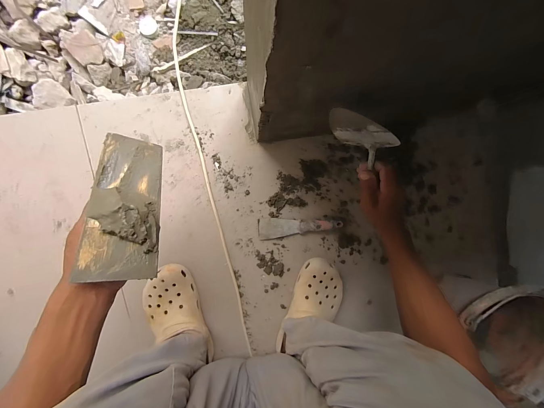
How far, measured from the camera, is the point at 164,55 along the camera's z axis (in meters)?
0.535

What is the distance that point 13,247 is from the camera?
1.648 feet

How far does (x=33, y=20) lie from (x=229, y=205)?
23.05 inches

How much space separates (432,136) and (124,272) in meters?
0.661

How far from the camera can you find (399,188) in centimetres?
54.4

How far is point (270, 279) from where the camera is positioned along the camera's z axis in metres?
0.545

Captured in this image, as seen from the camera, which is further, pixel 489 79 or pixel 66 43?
pixel 66 43

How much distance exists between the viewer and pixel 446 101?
50.6 cm

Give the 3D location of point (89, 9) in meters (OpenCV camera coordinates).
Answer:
(-0.410, -0.436, 0.520)

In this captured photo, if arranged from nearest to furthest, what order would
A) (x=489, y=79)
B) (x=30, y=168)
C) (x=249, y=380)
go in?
(x=249, y=380) → (x=489, y=79) → (x=30, y=168)

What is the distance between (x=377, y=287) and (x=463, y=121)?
0.416m

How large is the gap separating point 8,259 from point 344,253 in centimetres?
74.5

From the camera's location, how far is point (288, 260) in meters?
0.545

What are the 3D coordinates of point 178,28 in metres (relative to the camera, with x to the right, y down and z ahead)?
(-0.212, -0.396, 0.524)

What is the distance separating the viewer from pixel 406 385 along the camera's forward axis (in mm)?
172

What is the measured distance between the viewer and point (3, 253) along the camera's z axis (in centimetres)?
50.0

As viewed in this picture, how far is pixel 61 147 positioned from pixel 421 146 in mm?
793

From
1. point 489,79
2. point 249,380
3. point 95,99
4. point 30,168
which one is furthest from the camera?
point 95,99

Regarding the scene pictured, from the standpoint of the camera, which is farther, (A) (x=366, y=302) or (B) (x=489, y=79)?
(A) (x=366, y=302)

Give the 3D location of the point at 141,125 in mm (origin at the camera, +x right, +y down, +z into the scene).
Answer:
(-277, -166, 493)

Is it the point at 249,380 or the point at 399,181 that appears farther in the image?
the point at 399,181

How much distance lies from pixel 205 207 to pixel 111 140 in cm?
24.6

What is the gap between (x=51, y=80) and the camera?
51.8 centimetres
